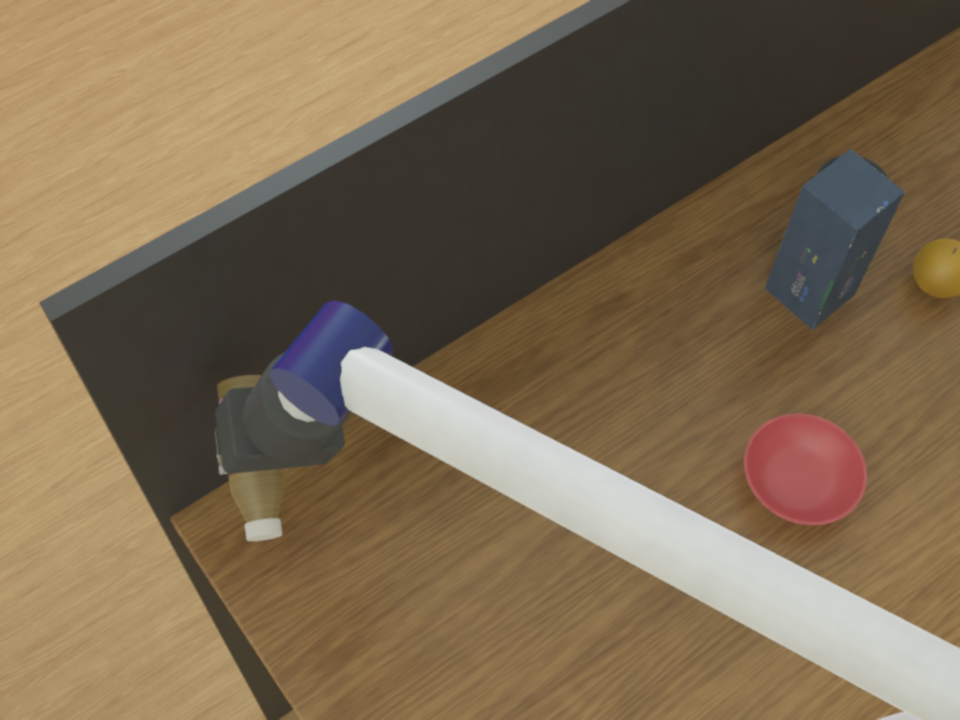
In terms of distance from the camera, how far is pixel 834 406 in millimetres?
1370

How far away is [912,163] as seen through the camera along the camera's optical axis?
1528 millimetres

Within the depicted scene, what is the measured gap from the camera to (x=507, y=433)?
808mm

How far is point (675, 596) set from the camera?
126.7cm

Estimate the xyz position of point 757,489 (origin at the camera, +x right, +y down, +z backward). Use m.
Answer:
(0.278, 0.130, -1.305)

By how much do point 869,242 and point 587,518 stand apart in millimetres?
666

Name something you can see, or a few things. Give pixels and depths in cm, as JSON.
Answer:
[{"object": "box", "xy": [832, 237], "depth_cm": 128.8}]

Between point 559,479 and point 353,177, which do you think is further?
point 353,177

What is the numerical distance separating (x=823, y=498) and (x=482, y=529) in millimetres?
346

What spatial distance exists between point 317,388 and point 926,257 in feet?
2.693

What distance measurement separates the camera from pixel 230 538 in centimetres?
129.3

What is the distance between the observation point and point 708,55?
4.201 feet

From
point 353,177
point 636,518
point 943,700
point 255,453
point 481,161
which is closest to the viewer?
point 943,700

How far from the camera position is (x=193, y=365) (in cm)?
112.2

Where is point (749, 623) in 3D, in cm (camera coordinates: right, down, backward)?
(15.3, 15.0, -74.2)

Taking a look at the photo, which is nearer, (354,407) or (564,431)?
(354,407)

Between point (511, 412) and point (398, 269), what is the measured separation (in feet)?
0.755

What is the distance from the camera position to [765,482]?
1321 millimetres
